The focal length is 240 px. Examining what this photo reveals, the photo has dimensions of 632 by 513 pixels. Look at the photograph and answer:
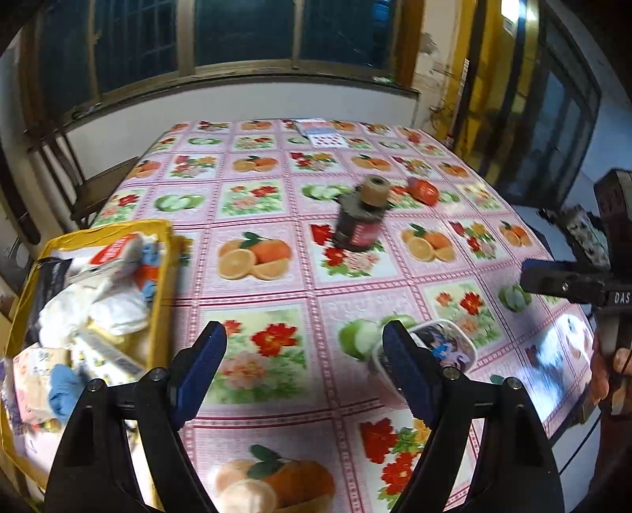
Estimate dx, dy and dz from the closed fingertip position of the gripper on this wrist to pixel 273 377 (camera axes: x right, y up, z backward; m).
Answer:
(-0.026, -0.067, -0.060)

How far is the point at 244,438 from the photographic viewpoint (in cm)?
14.9

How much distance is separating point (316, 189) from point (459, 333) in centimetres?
29.9

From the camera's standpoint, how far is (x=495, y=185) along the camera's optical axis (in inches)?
52.33

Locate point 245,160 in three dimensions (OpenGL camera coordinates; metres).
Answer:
(-0.120, 0.199, -0.457)

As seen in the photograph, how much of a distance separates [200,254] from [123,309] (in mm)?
133

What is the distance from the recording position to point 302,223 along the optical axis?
33.0cm

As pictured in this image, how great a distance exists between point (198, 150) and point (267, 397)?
50.1 cm

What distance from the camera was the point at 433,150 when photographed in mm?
590

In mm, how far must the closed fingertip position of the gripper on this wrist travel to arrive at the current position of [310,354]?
93

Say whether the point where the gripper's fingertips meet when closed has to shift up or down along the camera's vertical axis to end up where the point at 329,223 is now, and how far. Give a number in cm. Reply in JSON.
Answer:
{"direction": "up", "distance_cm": 8.3}

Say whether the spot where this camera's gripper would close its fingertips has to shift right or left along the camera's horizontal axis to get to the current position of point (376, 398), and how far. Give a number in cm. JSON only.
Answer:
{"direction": "right", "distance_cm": 6.2}

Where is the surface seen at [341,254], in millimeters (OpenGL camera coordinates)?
(45, 6, -296)

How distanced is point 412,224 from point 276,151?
0.324m

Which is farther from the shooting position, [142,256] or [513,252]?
[513,252]

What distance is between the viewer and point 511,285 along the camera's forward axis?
0.901ft

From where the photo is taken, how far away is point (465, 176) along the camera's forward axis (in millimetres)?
496

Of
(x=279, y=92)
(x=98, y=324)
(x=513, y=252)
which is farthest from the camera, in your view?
(x=279, y=92)

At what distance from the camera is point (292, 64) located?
1066 millimetres

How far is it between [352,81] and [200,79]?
853 mm

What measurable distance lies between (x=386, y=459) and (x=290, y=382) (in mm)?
108

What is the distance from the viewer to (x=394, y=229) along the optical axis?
335 mm

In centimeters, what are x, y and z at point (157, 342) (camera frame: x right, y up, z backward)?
(-11.7, -6.7, -16.2)

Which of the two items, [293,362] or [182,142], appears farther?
[182,142]

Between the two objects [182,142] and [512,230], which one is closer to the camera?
[512,230]

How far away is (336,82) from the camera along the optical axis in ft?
3.622

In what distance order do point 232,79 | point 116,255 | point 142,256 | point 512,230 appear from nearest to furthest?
point 116,255 < point 142,256 < point 512,230 < point 232,79
